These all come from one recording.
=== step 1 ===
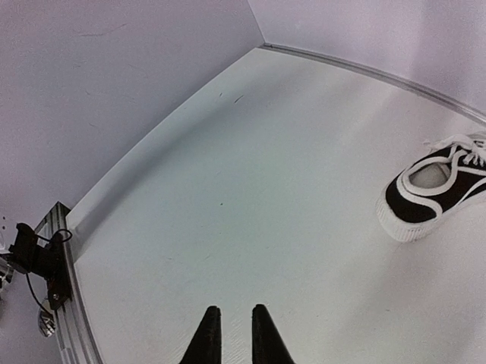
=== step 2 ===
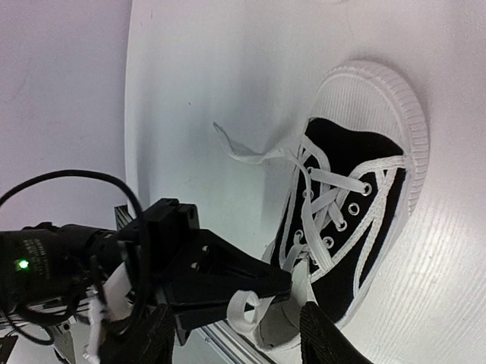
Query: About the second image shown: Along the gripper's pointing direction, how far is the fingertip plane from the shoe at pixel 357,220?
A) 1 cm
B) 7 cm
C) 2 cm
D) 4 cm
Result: B) 7 cm
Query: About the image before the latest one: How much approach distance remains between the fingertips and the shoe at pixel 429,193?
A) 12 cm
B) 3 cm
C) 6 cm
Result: A) 12 cm
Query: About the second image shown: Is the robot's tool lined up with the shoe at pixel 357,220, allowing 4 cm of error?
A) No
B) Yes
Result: A) No
